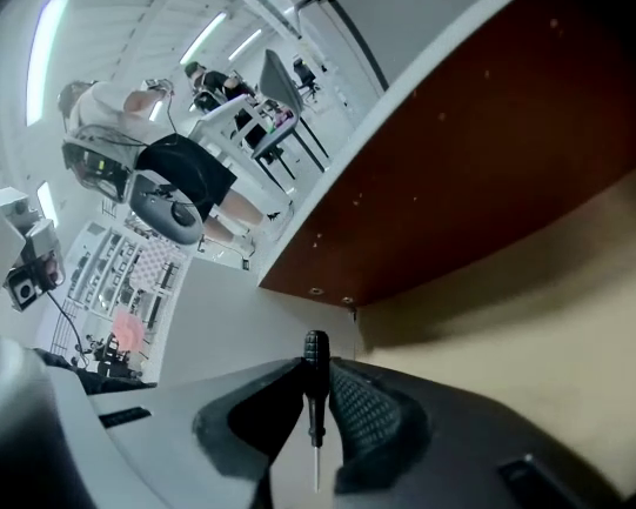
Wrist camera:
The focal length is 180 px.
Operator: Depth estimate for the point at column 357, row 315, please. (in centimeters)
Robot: 16.1
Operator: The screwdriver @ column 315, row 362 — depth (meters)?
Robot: 0.098
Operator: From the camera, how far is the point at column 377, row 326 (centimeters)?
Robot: 13.7
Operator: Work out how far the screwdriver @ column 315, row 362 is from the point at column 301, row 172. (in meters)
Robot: 1.576
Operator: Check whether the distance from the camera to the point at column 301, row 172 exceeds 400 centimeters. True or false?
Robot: false
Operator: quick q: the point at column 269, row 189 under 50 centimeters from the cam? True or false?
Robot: false
